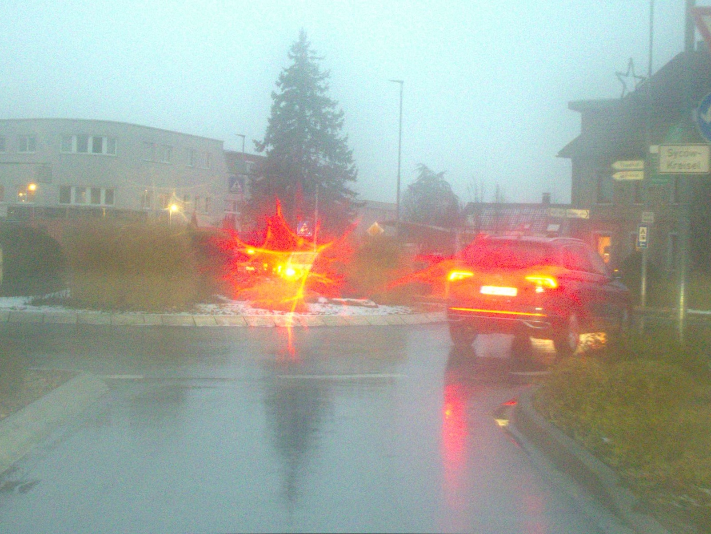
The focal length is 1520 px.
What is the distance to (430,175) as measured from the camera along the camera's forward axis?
210 ft

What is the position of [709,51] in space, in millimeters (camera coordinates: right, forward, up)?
(3882, 16751, 2340)

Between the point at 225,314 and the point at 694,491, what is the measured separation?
1570cm

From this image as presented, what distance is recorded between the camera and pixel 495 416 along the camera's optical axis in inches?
832

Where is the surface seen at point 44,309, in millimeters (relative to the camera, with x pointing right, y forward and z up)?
(-4832, 23581, -646)

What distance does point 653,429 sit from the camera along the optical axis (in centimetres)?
1011

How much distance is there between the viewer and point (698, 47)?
14.8 meters

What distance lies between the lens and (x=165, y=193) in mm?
75576

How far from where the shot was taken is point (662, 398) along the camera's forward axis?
41.1 ft

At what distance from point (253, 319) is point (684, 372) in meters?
12.1

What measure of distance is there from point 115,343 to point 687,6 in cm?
1259

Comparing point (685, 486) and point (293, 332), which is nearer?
point (685, 486)

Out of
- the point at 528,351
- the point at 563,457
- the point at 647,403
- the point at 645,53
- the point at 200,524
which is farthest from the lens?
the point at 528,351

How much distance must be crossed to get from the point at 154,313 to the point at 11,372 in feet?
35.6

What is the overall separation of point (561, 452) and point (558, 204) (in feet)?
112

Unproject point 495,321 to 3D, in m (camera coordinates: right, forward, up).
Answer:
(1.93, 21.10, -0.74)

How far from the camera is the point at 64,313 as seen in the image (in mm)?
23261

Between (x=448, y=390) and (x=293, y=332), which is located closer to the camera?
(x=448, y=390)

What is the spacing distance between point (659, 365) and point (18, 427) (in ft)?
18.0

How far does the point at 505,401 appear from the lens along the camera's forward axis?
21034 mm

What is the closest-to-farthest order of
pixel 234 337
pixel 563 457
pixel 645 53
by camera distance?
1. pixel 563 457
2. pixel 645 53
3. pixel 234 337

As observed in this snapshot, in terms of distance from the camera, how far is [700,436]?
1019cm

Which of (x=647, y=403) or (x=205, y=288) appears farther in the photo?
(x=205, y=288)
